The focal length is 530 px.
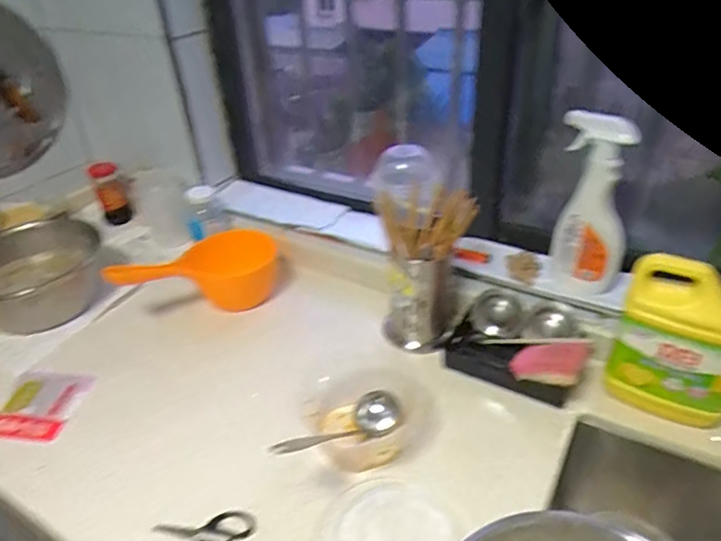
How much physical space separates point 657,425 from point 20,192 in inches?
52.55

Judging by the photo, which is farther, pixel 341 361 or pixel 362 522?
pixel 341 361

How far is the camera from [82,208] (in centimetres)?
133.4

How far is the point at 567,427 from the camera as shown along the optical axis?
0.733 metres

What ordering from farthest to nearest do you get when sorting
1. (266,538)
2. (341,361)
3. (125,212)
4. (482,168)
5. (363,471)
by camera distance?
(125,212)
(482,168)
(341,361)
(363,471)
(266,538)

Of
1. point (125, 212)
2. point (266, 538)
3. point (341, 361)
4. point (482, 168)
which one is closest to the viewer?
point (266, 538)

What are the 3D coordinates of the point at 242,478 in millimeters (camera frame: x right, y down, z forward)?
(-148, 260, 666)

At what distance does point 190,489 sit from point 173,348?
0.909 feet

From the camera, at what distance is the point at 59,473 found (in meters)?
0.713

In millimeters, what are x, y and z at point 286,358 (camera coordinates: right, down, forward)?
(-117, 138, 838)

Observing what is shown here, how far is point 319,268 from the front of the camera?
1.003 metres

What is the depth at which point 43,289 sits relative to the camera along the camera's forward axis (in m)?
0.886

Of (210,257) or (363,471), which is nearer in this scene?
(363,471)

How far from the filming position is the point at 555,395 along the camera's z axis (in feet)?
2.476

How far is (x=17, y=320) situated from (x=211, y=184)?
0.460 m

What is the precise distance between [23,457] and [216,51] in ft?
2.695

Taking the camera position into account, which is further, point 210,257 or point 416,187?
point 210,257

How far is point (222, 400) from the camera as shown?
791mm

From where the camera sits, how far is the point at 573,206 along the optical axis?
78.2cm

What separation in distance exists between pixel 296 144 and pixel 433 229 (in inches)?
24.26

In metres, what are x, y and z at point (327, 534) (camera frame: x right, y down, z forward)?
(-0.038, 0.301, 0.606)

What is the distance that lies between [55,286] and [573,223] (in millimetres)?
841

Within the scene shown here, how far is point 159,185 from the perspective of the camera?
1.096m
